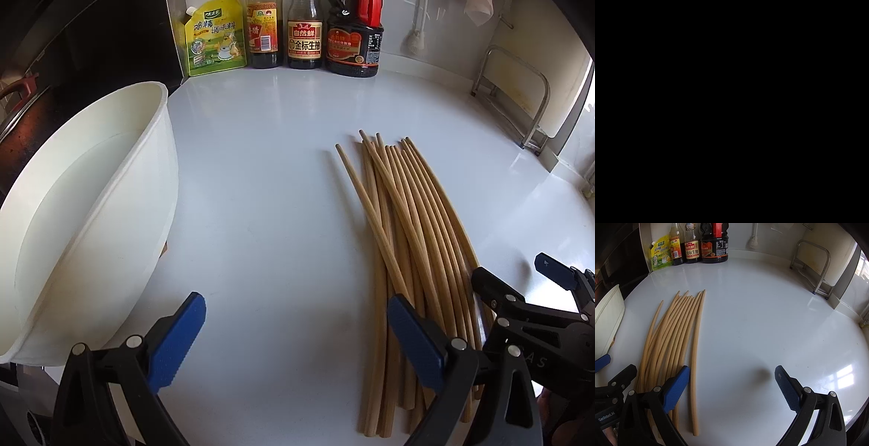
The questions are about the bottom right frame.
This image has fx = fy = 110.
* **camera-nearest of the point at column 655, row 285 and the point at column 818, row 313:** The point at column 818, row 313
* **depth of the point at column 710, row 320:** 15.7 centimetres
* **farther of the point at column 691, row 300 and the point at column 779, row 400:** The point at column 691, row 300
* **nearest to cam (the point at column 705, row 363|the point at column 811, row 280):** The point at column 705, row 363
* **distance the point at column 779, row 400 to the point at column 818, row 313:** 22.8 centimetres
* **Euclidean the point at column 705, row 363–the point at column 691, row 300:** 12.3 centimetres
